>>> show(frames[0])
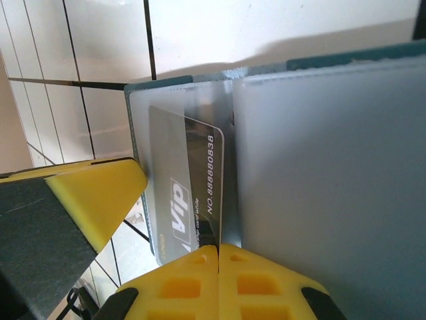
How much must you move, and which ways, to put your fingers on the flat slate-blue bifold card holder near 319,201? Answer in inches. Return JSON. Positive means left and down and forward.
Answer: {"left_in": -1.0, "down_in": -1.4, "forward_in": -0.6}
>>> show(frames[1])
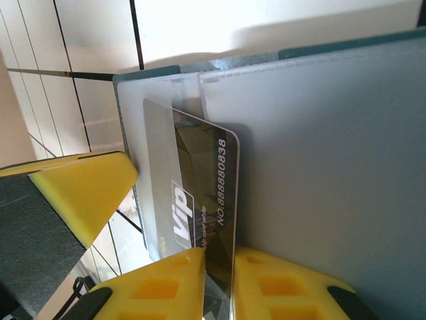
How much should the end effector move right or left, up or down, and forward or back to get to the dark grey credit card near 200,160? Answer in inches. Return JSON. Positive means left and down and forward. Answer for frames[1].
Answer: {"left_in": 0.2, "down_in": -1.5, "forward_in": 0.2}
